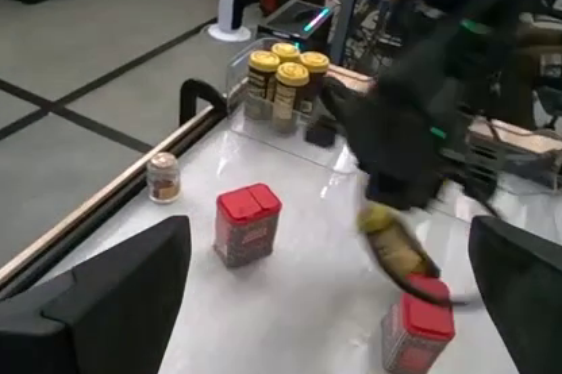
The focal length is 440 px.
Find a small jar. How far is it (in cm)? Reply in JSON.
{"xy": [164, 170], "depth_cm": 54.8}
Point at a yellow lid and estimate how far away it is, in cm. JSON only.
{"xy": [293, 74], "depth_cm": 67.5}
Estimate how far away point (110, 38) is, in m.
2.827
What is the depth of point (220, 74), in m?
2.685
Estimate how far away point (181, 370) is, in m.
0.413
